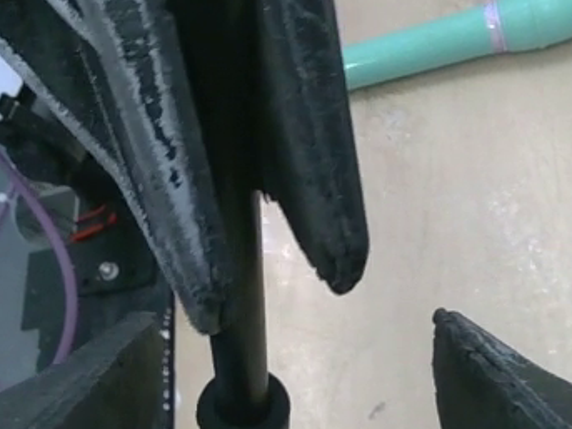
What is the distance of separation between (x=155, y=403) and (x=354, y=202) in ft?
0.243

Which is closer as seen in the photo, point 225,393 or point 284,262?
point 225,393

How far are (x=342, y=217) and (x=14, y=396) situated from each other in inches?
1.99

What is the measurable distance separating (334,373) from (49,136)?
237 mm

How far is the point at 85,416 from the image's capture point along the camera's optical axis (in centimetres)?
9.6

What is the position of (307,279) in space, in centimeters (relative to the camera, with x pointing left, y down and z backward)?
(-1.5, 4.5, -50.0)

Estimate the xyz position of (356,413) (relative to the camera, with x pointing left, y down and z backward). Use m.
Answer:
(-0.043, 0.123, -0.450)

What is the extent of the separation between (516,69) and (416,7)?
0.331 ft

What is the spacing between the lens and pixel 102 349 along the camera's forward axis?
118 millimetres

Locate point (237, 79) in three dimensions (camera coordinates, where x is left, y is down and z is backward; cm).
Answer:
(0.6, -1.6, -8.6)

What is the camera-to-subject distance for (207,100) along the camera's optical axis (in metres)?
0.086

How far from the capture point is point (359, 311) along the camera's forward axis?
0.477 metres

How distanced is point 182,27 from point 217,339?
6.6 cm

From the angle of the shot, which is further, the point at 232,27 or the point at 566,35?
the point at 566,35

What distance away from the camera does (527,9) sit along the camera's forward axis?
47.7 cm

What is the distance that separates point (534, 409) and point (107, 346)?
6.7 cm

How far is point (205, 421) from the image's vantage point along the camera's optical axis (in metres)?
0.149

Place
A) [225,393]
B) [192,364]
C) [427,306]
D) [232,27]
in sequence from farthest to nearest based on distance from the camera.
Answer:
1. [192,364]
2. [427,306]
3. [225,393]
4. [232,27]

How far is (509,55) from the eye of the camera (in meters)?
0.513

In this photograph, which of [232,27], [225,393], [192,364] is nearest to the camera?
[232,27]

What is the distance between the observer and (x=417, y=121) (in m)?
0.520

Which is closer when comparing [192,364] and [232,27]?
[232,27]

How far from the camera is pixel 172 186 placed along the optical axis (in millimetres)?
83
